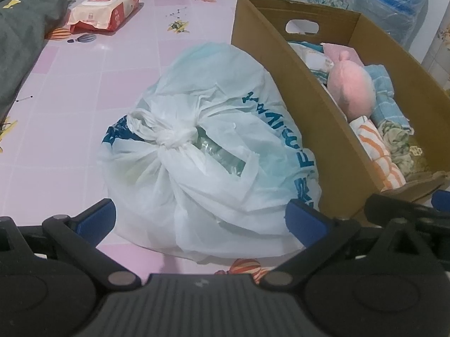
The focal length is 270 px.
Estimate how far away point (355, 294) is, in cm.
4.8
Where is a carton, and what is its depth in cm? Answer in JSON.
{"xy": [349, 178], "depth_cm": 20.1}
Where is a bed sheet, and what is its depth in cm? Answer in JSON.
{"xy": [84, 82], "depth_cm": 39.4}
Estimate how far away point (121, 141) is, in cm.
26.3
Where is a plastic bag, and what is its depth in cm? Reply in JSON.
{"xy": [181, 202], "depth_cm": 20.4}
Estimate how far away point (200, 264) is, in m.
0.229
